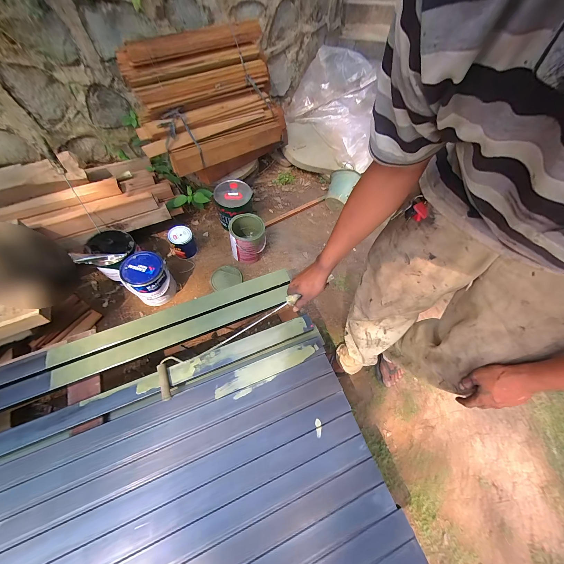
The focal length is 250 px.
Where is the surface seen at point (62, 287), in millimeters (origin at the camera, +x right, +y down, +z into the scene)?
(-1000, 26, 1119)

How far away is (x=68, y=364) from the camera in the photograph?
28.99 inches

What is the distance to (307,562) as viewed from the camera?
0.566 metres

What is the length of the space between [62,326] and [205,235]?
28.90 inches

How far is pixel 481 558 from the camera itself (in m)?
0.780

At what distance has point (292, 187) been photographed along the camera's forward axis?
5.093 feet

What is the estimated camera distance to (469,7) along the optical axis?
0.158 metres

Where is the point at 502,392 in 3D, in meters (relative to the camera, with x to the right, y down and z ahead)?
(0.412, 0.206, 0.458)

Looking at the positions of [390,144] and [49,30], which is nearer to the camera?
[390,144]

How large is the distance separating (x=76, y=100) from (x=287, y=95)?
1.269m

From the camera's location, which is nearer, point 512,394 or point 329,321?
point 512,394

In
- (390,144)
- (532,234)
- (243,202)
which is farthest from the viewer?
(243,202)

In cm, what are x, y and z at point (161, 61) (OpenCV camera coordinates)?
(-50.1, -91.6, 101.7)

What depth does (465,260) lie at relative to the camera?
1.488 ft

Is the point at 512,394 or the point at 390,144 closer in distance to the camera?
the point at 390,144

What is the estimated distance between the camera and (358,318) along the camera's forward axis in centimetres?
75.5

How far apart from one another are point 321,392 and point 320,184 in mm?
1298

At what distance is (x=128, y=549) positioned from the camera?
1.850 ft

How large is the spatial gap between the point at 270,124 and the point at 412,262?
1120 millimetres

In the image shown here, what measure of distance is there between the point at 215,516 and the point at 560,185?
847 millimetres

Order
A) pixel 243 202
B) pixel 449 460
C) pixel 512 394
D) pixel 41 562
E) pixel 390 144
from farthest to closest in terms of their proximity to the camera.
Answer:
1. pixel 243 202
2. pixel 449 460
3. pixel 41 562
4. pixel 512 394
5. pixel 390 144

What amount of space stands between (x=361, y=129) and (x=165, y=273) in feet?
4.595

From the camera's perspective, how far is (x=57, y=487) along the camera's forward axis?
0.609 meters
